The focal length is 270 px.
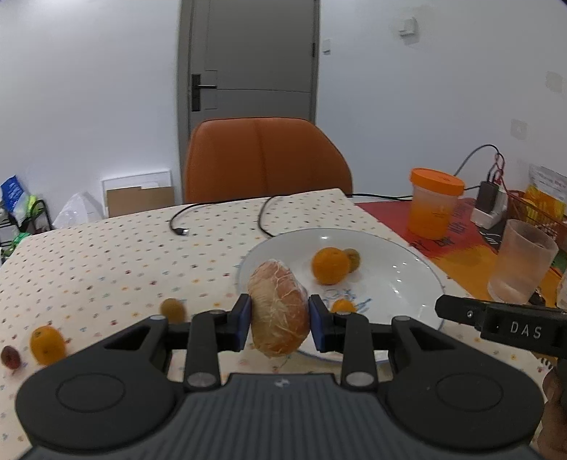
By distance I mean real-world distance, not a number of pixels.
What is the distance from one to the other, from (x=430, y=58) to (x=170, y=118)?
1.391 m

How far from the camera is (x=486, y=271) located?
0.333 meters

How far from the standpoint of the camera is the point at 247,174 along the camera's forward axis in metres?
0.667

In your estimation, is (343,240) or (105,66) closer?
(343,240)

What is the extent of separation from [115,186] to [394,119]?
1.583 metres

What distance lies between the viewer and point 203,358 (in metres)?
0.068

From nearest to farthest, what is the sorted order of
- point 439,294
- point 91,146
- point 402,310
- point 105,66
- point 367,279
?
point 439,294, point 402,310, point 367,279, point 105,66, point 91,146

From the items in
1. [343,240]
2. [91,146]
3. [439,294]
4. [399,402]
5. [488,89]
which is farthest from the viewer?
[91,146]

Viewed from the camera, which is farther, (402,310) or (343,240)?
(343,240)

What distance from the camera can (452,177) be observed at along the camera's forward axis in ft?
1.347

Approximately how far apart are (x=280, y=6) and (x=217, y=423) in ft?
6.304

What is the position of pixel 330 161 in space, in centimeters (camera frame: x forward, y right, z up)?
(74.1, 13.4, 19.4)

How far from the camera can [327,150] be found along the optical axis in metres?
0.739

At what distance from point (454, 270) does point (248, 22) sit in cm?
169.7

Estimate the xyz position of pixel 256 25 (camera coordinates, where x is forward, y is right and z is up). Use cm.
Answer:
(130.6, -16.3, 126.3)

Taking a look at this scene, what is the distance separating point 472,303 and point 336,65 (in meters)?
1.587

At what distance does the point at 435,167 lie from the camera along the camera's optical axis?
88.3 cm

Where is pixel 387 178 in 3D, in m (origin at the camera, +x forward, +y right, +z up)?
(1.160, 0.477, 0.238)

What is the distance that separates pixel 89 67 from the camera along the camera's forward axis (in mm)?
1069

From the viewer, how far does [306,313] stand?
5.17 inches

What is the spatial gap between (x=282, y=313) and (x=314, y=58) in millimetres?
1826

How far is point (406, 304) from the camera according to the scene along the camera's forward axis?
0.256 meters

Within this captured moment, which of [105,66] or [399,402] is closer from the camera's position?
[399,402]
